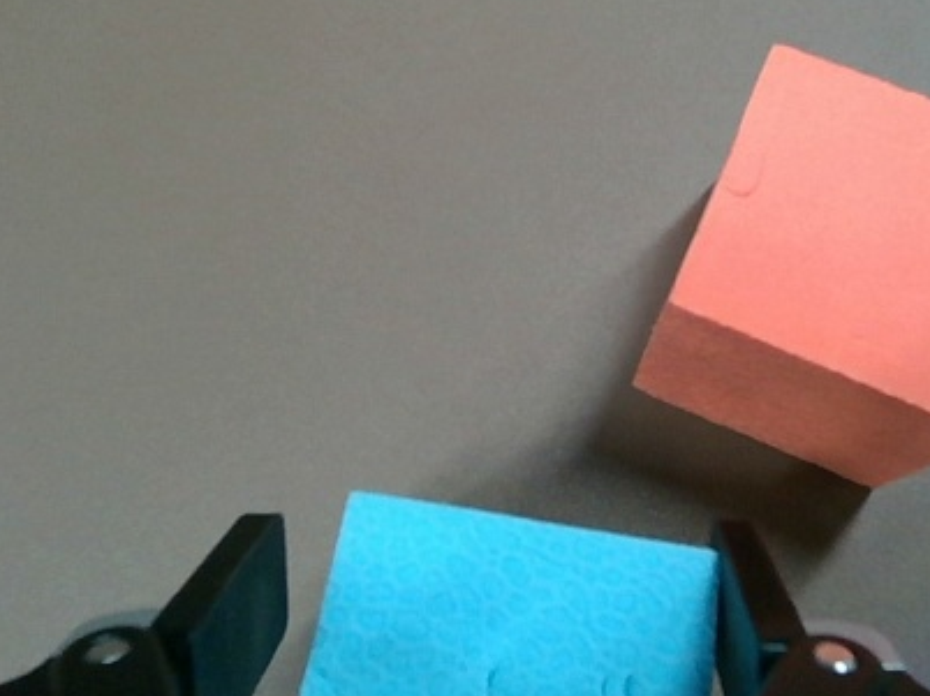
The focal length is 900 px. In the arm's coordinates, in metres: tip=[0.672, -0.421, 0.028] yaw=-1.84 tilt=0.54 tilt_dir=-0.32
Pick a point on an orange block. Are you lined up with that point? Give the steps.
Orange block: at (840, 322)
Going straight down, the gripper lands at: (496, 580)
Offset right in the picture: about 0.061 m
Offset up in the picture: about 0.040 m
Picture right, in the arm's axes = (cos(yaw), sin(yaw)) = (cos(-1.84), sin(-1.84)) = (-0.266, -0.964)
Picture up, in the arm's axes = (-sin(yaw), cos(yaw)) = (0.964, -0.266)
Move = offset right * picture right + offset up * picture up = 0.061 * (-0.266, -0.964) + 0.040 * (0.964, -0.266) = (0.022, -0.069) m
Goal = tip + move = (0.672, -0.421) + (0.022, -0.069) = (0.694, -0.490) m
Length of the move = sqrt(0.022^2 + (-0.069)^2) = 0.072 m
Lined up (within 0.02 m)? 0.072 >= 0.02, so no
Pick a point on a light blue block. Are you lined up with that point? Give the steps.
Light blue block: at (496, 648)
Going straight down, the gripper lands at: (496, 580)
Offset right in the picture: about 0.001 m
Offset up in the picture: about -0.012 m
Picture right, in the arm's axes = (cos(yaw), sin(yaw)) = (cos(-1.84), sin(-1.84)) = (-0.266, -0.964)
Picture up, in the arm's axes = (-sin(yaw), cos(yaw)) = (0.964, -0.266)
Move = offset right * picture right + offset up * picture up = 0.001 * (-0.266, -0.964) + (-0.012) * (0.964, -0.266) = (-0.012, 0.002) m
Goal = tip + move = (0.672, -0.421) + (-0.012, 0.002) = (0.660, -0.419) m
Length of the move = sqrt((-0.012)^2 + 0.002^2) = 0.012 m
Lined up (within 0.02 m)? 0.012 < 0.02, so yes
